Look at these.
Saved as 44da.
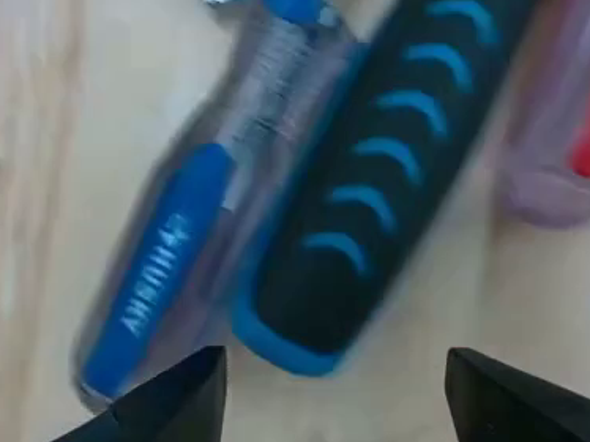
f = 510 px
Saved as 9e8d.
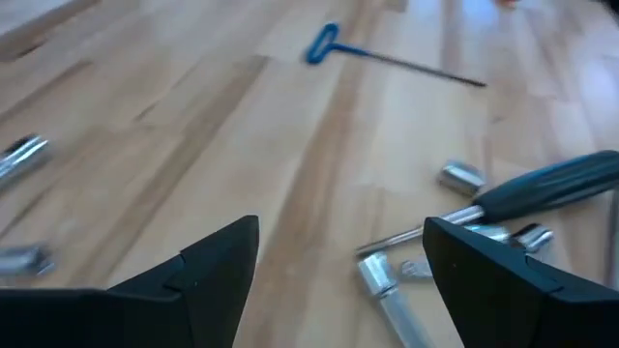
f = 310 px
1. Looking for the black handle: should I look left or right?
right
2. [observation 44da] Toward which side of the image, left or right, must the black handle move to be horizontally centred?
left
